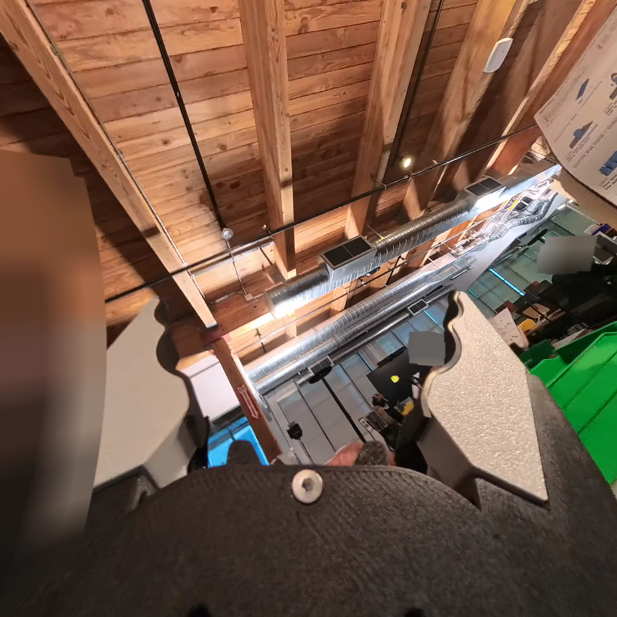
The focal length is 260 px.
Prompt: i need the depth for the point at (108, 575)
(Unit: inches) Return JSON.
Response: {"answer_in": 1.6}

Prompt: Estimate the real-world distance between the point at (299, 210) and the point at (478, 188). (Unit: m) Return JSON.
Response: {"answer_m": 3.001}

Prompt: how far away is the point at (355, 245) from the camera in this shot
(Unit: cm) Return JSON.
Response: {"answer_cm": 333.7}

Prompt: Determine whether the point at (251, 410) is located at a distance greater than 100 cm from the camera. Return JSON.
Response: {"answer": true}

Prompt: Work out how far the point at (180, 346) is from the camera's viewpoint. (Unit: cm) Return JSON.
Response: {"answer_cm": 336.3}

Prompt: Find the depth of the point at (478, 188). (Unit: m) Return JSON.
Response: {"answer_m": 4.074}

